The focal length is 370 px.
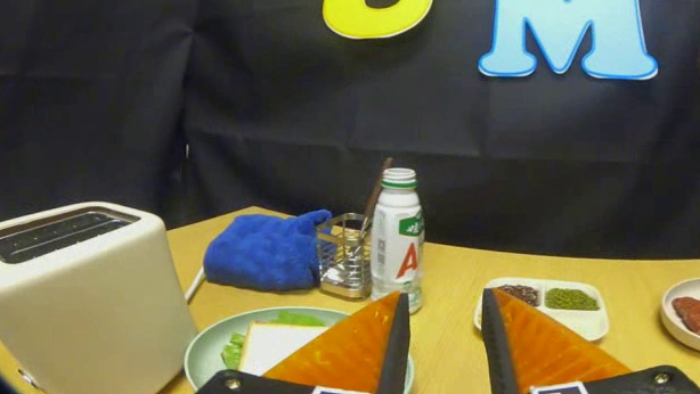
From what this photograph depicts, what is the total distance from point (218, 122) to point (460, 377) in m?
0.948

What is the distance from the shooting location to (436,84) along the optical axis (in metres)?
0.705

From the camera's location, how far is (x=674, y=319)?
0.956ft

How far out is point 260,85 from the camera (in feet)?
3.002

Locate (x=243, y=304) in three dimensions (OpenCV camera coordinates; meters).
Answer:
(-0.153, 0.169, 0.482)

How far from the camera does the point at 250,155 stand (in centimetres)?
97.0

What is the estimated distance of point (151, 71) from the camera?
0.928m

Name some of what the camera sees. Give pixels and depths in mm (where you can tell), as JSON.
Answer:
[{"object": "toaster", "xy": [76, 305]}, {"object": "divided dish", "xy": [546, 308]}, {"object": "bread slice", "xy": [273, 345]}, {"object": "green plate", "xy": [208, 351], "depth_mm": 306}]

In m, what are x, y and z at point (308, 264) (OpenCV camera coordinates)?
(-0.061, 0.109, 0.517)

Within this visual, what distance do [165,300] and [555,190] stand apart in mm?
664

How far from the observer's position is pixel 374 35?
744mm

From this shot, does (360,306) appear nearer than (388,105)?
Yes

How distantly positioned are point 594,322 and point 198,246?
639mm

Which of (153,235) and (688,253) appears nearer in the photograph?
(153,235)

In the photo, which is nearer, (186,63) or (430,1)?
(430,1)

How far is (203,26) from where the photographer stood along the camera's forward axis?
991mm

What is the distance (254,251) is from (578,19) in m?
0.733

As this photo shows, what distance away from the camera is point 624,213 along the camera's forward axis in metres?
0.580
